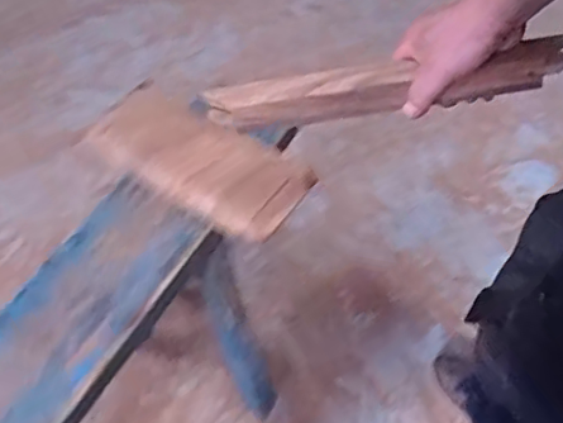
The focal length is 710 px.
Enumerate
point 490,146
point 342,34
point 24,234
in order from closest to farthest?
point 24,234
point 490,146
point 342,34

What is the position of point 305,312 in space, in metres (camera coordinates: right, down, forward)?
(0.046, 0.190, 1.347)

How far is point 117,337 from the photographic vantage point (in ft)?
2.516

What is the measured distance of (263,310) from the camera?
1335 mm

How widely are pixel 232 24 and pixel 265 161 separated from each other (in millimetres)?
1024

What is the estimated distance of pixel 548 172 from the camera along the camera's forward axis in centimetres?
152.0

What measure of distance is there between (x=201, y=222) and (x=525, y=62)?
16.35 inches

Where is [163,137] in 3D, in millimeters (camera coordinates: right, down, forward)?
(-155, -98, 935)

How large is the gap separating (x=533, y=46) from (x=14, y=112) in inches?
52.30

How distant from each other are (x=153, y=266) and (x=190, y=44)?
1.097 m

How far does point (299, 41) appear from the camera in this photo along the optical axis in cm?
183.1

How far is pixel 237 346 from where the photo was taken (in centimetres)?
107.5

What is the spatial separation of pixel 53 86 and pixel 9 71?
0.131m

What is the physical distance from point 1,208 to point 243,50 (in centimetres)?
70.5

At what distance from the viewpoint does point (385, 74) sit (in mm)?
627

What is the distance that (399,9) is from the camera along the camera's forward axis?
1.953 metres

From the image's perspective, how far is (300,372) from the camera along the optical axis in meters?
1.275

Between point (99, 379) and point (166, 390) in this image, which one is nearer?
point (99, 379)

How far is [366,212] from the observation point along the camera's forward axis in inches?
58.80

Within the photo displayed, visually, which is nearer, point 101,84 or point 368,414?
point 368,414

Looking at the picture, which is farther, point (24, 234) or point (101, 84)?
point (101, 84)

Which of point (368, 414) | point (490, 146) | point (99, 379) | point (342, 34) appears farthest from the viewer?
point (342, 34)

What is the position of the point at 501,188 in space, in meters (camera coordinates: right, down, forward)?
(0.483, -0.051, 1.538)
